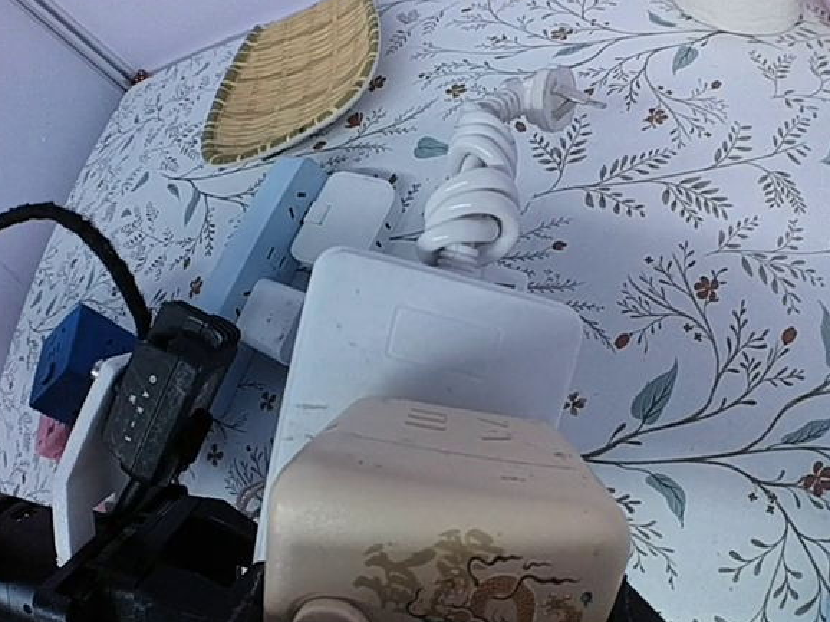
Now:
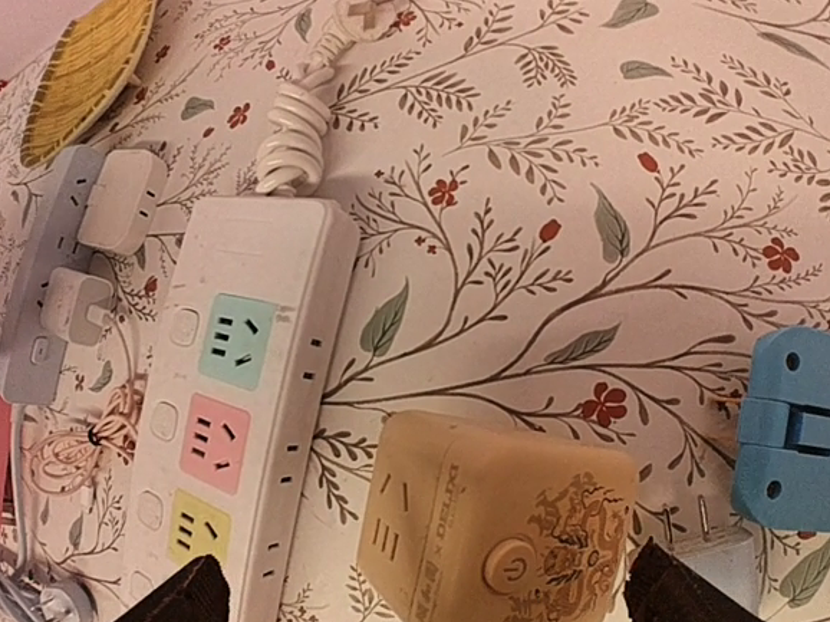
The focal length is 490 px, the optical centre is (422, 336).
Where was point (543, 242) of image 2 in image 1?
[784, 344]
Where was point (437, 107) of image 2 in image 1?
[696, 209]
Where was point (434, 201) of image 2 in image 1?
[699, 295]
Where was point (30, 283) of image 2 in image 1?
[234, 290]
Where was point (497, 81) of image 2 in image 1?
[745, 196]
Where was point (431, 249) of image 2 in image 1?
[697, 336]
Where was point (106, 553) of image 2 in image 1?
hidden
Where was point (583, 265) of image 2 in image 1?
[812, 366]
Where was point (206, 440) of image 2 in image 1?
hidden
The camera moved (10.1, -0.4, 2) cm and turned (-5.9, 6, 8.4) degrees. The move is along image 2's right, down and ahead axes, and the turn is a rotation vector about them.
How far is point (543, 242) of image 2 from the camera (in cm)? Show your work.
Match in image 1: (784, 344)
Lens distortion: too large to triangulate
Depth ≈ 18.1 cm
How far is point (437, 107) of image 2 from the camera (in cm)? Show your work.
Match in image 1: (696, 209)
Lens distortion: too large to triangulate
Depth ≈ 20.7 cm
